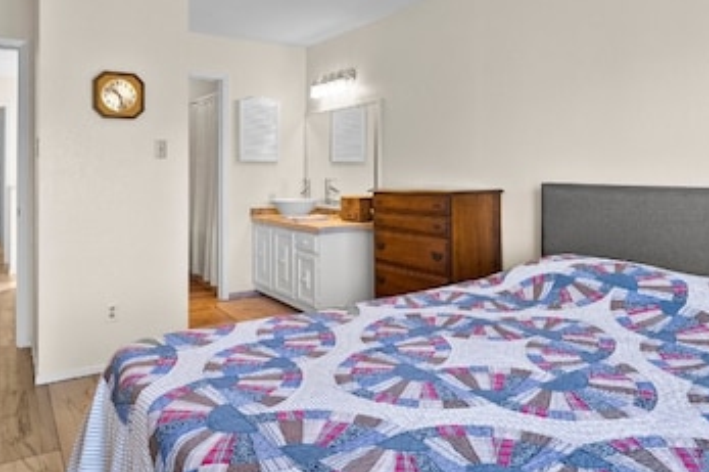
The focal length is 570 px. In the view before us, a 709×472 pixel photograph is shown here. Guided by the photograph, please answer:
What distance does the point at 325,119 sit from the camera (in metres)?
5.23

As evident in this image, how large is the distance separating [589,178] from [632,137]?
0.31m

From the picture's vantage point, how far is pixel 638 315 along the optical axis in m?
2.12

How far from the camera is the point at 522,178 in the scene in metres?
3.26

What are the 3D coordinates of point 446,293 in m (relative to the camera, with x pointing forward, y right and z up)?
(2.56, 0.42, -0.24)

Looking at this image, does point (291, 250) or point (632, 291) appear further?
point (291, 250)

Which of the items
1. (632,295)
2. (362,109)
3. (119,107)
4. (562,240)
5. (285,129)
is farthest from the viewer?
(285,129)

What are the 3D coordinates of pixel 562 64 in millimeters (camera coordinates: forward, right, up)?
(2947, 1140, 938)

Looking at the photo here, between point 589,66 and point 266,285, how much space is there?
134 inches

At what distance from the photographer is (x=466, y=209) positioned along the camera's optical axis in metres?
3.25

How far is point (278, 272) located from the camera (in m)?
4.95

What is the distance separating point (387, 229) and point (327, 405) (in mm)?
2419

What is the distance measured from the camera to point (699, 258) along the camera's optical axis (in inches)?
93.1

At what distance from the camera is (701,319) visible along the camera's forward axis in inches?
77.9

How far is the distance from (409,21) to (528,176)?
163cm

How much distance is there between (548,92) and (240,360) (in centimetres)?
225

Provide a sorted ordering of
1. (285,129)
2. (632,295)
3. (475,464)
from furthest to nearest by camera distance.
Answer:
(285,129), (632,295), (475,464)

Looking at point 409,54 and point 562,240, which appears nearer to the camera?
point 562,240

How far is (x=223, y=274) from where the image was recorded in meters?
5.33

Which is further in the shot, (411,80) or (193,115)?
(193,115)

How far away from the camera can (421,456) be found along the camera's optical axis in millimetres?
1157

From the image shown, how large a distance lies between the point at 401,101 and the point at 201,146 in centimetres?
260

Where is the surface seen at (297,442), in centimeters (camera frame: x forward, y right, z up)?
(122, -11, -41)
